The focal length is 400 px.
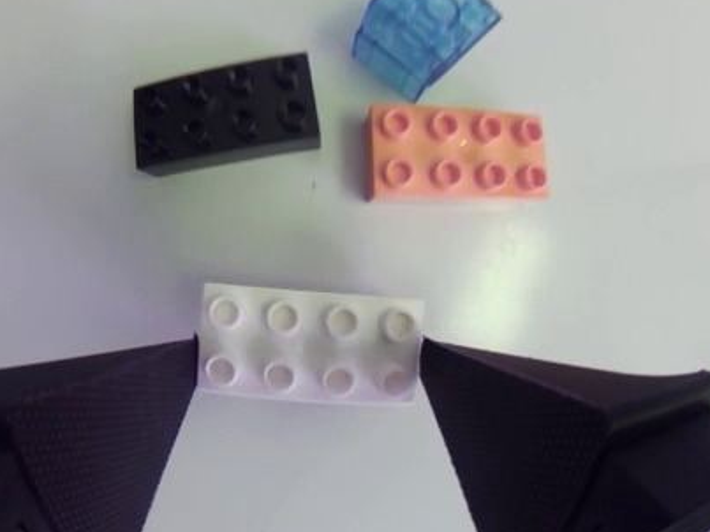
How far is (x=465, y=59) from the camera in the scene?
0.142 meters

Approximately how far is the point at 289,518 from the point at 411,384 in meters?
0.092

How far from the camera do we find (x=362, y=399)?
11.2 centimetres

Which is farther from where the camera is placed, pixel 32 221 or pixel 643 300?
pixel 643 300

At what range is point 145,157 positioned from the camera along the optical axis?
0.117m

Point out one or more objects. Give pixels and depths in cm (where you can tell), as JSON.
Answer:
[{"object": "small clear-blue brick", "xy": [423, 22]}, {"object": "orange long brick", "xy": [455, 154], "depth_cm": 12.3}, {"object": "white two-by-four brick", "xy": [312, 349], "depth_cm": 11.1}, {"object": "black long brick", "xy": [228, 113], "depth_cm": 11.7}]

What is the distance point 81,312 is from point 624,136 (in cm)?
25.0

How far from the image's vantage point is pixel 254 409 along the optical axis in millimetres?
143

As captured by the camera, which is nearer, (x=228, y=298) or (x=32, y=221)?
(x=228, y=298)

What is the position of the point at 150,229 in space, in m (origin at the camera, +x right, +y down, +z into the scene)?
(-0.076, -0.013, 0.136)

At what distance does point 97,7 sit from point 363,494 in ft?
0.808

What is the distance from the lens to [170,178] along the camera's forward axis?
135 millimetres

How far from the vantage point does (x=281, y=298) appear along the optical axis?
0.111 meters

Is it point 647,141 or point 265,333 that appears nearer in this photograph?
point 265,333

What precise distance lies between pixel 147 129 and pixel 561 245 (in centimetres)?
16.1

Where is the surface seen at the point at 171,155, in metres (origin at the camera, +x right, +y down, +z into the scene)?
(-0.059, -0.036, 0.117)

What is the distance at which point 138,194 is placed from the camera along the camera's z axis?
13.5 centimetres

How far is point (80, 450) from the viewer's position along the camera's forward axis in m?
0.053
